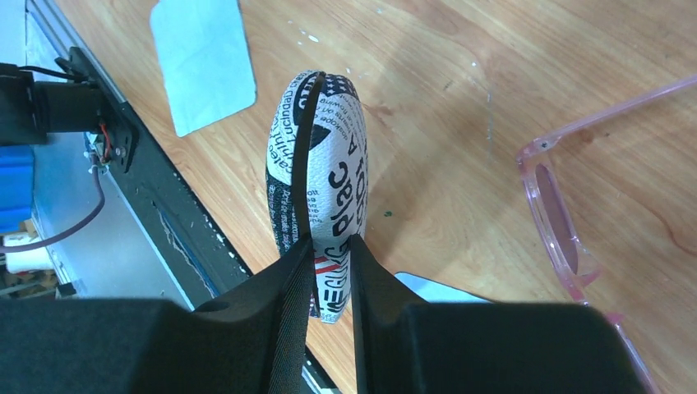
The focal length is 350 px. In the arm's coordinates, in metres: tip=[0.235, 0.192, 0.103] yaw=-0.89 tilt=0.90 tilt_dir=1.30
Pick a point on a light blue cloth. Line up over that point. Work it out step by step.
Light blue cloth: pixel (196, 28)
Going straight down, the gripper lands at: (331, 241)
Gap right in the image ≈ -0.227 m
Gap up in the image ≈ 0.140 m
Image right, in the arm's axes = (cos(yaw), sin(yaw)) = (cos(-0.89), sin(-0.89)) = (0.629, -0.777)
Image up, in the arm's axes = (-sin(yaw), cos(yaw)) = (0.777, 0.629)
Move = gap right × image right + gap up × image up = -0.227 × (0.629, -0.777) + 0.140 × (0.777, 0.629) = (-0.034, 0.264) m
Goal = tip + move = (0.235, 0.192) + (-0.034, 0.264) = (0.201, 0.456) m
Distance to move = √((-0.034)² + 0.264²) = 0.266 m
Lined up before moving (within 0.02 m)? 0.266 ≥ 0.02, so no
